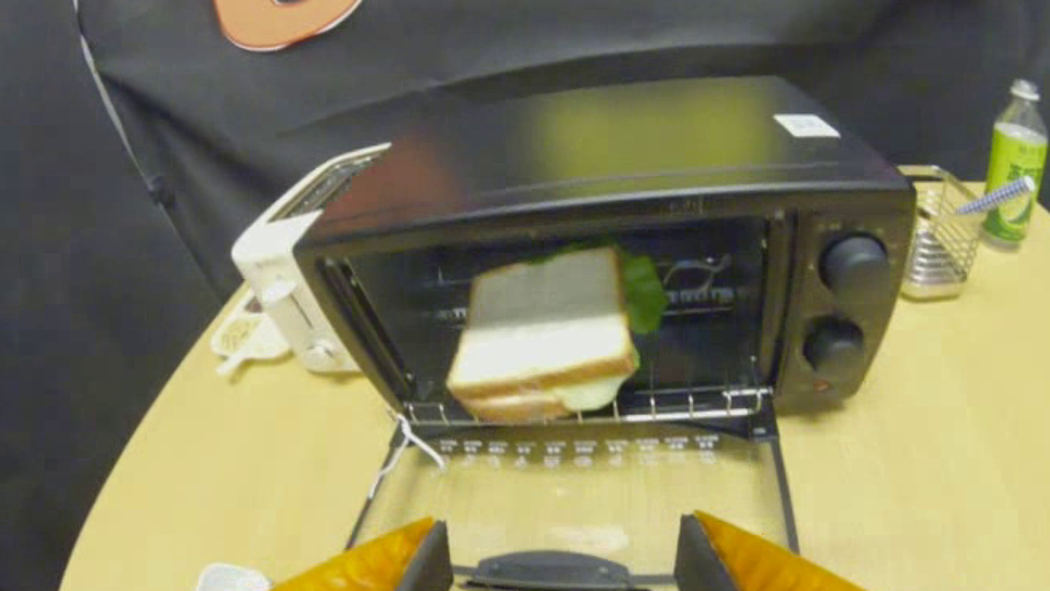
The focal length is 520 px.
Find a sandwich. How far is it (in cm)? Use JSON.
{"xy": [545, 343], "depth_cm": 29.4}
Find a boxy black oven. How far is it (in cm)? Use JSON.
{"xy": [637, 220], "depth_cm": 23.6}
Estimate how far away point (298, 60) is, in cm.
64.1
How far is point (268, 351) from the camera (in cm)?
50.9
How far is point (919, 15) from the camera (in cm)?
52.0
